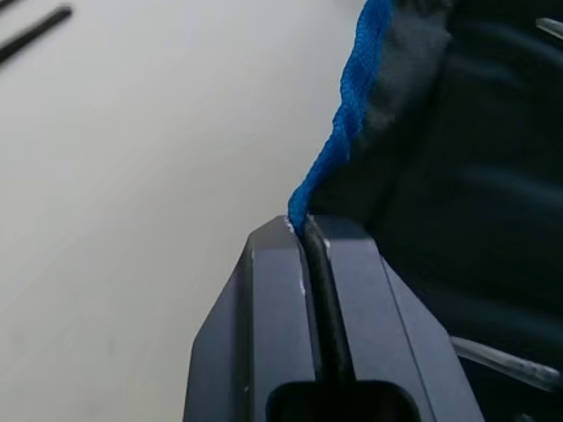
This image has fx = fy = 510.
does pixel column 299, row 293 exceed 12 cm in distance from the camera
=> No
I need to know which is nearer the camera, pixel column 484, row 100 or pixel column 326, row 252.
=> Measured from the camera, the closer of pixel column 484, row 100 and pixel column 326, row 252 is pixel column 326, row 252.
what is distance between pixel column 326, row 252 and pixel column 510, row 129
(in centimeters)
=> The straight-line distance between pixel column 326, row 252 and pixel column 510, row 129 is 11.3 cm.
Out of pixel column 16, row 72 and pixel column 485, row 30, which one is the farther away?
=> From the camera's viewpoint, the farther of pixel column 16, row 72 and pixel column 485, row 30 is pixel column 16, row 72.
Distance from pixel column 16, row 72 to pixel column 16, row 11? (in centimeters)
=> Straight-line distance, pixel column 16, row 11 to pixel column 16, row 72: 5.8 cm.
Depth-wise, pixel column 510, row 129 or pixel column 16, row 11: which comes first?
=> Of pixel column 510, row 129 and pixel column 16, row 11, the shallower in depth is pixel column 510, row 129.
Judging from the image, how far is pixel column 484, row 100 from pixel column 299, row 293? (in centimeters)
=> distance from pixel column 484, row 100 to pixel column 299, row 293 is roughly 12.6 cm
